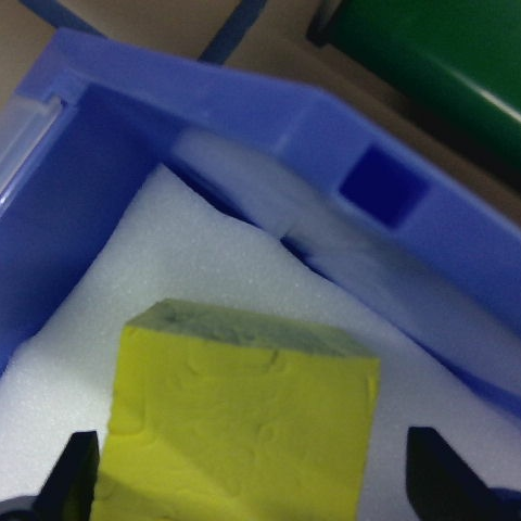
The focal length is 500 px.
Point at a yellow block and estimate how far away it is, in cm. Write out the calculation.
Position in the image: (242, 415)
Endpoints: (113, 406), (365, 448)
Size in the image = √((365 - 113)² + (448 - 406)²) = 255 px
True size ≈ 6.0 cm
Depth = focal length × true size / size in the image = 500 × 6.0 / 255 = 11.8 cm
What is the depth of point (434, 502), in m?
0.12
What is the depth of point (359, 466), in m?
0.12
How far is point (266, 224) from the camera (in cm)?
15.6
